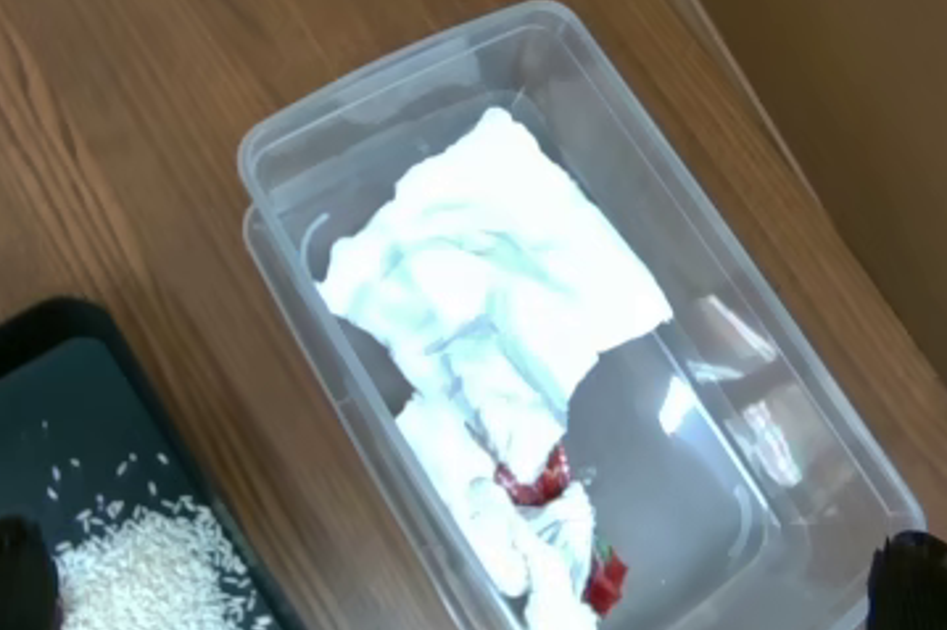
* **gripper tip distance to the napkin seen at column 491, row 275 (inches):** 13.9
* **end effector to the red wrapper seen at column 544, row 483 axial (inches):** 10.0
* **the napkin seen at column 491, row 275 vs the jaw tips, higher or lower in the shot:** higher
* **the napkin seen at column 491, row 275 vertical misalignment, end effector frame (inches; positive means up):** -5.1
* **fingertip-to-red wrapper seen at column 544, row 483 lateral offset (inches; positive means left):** -1.4
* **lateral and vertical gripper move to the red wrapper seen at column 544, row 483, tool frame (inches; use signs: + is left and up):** (-1.4, -8.0)
